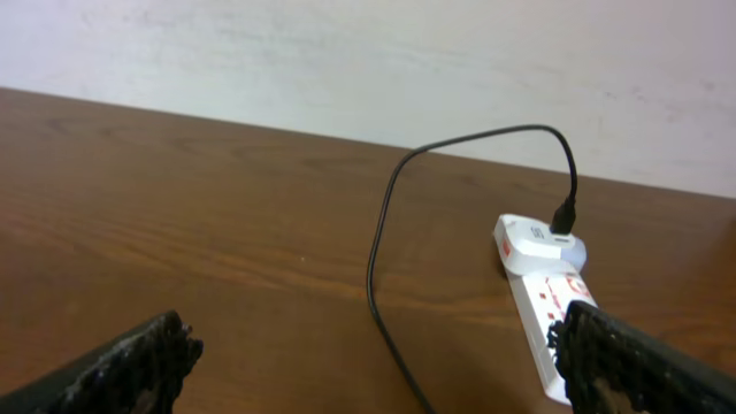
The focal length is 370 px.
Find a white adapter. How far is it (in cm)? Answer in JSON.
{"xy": [543, 257], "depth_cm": 32.9}
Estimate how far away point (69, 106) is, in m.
0.61
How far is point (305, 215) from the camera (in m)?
0.42
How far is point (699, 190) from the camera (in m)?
0.60
